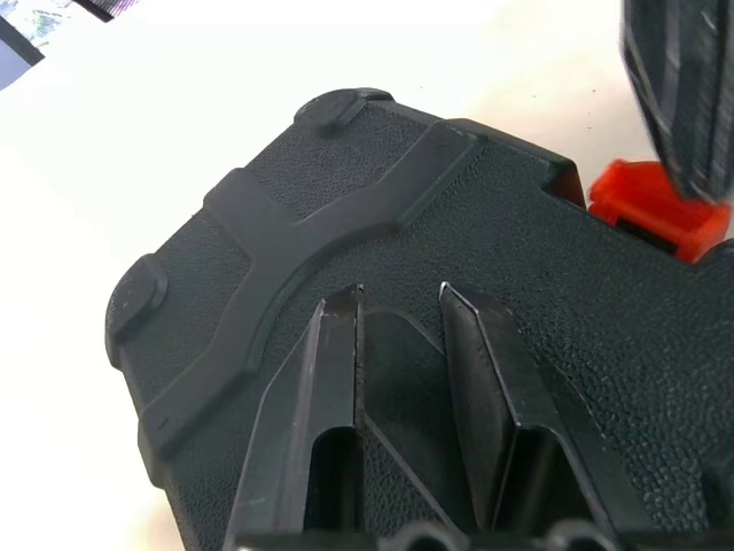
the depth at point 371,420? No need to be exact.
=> Maybe 9 centimeters.
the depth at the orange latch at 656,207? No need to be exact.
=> Maybe 10 centimeters.
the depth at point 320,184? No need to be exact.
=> Maybe 13 centimeters.
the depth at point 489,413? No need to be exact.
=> Maybe 7 centimeters.
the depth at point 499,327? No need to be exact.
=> Maybe 8 centimeters.
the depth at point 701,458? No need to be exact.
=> Maybe 7 centimeters.
